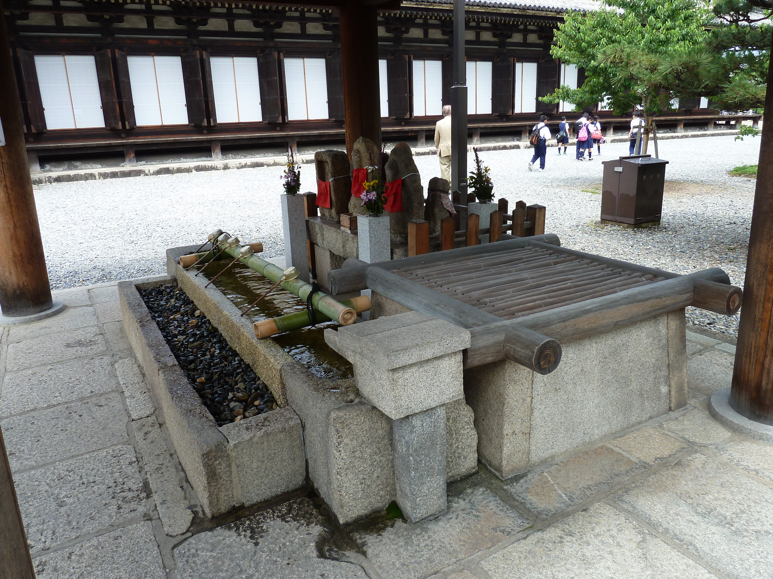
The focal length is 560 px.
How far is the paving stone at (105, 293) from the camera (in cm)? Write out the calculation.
Edge pixels: (89, 295), (117, 291)
True span ≈ 29.6 cm
Apparent span = √((117 − 89)² + (295 − 291)²) = 28 px
Distance from the camera = focal length × true span / apparent span = 560 × 29.6 / 28 = 592.0 cm
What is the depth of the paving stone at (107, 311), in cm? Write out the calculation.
Edge pixels: (97, 314), (120, 310)
True span ≈ 22.2 cm
Apparent span = √((120 − 97)² + (314 − 310)²) = 23 px
Distance from the camera = focal length × true span / apparent span = 560 × 22.2 / 23 = 540.5 cm
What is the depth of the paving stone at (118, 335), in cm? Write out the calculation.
Edge pixels: (111, 322), (120, 349)
True span ≈ 24.6 cm
Apparent span = √((120 − 111)² + (349 − 322)²) = 28 px
Distance from the camera = focal length × true span / apparent span = 560 × 24.6 / 28 = 492.0 cm
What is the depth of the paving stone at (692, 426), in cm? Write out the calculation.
Edge pixels: (662, 424), (731, 433)
True span ≈ 36.8 cm
Apparent span = √((731 − 662)² + (433 − 424)²) = 70 px
Distance from the camera = focal length × true span / apparent span = 560 × 36.8 / 70 = 294.4 cm
